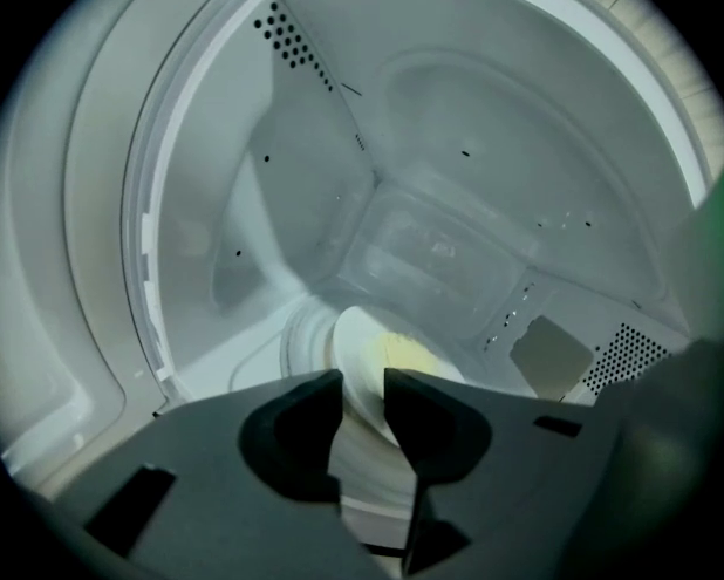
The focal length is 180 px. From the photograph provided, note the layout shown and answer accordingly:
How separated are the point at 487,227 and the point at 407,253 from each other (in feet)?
0.390

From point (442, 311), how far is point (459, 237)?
119 mm

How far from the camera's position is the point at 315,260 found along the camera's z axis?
0.209m

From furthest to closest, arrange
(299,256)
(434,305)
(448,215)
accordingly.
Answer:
(434,305) > (448,215) > (299,256)

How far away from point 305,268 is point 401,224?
14.8 cm

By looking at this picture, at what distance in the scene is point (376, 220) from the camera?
246mm

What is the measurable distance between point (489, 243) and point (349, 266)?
0.214 m

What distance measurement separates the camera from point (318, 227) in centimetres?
17.5

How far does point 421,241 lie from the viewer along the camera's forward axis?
246 millimetres

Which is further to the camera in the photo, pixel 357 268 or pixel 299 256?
pixel 357 268

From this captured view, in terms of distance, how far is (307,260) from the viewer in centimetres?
19.3

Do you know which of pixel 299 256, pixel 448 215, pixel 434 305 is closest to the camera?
pixel 299 256

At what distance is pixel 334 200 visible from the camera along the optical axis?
16.8 centimetres

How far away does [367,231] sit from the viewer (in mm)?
254

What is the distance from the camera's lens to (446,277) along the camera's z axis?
0.835ft

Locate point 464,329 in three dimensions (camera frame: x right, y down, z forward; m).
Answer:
(0.173, 0.068, 0.271)

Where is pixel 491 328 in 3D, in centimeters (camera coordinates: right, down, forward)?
(21.0, 6.4, 24.7)

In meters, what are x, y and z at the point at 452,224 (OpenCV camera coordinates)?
(0.129, -0.093, 0.225)

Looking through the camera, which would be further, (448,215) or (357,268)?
(357,268)

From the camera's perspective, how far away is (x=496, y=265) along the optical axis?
0.750ft

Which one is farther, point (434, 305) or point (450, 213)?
point (434, 305)

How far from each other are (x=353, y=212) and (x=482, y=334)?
0.917 ft

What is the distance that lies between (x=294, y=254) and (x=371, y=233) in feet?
0.428
